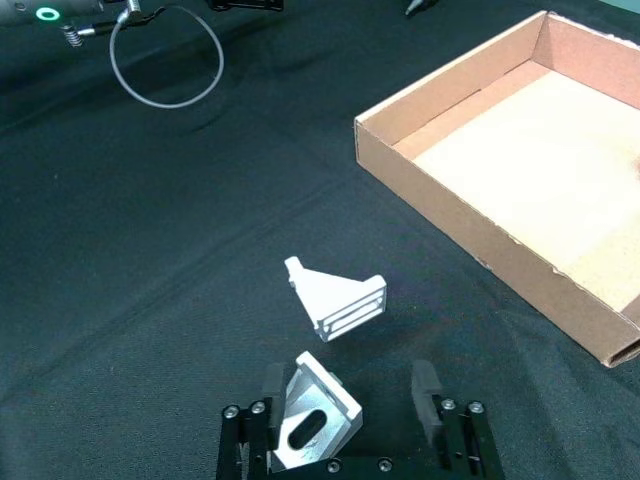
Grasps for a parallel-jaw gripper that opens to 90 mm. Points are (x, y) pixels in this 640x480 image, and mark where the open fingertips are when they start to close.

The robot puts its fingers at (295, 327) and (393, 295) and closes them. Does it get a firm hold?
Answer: Yes

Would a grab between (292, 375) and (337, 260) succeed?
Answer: Yes

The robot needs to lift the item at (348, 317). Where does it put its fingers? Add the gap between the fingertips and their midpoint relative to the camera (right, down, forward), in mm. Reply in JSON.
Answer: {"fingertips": [[281, 329], [395, 278]], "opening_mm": 71, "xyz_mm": [12, 35, 223]}

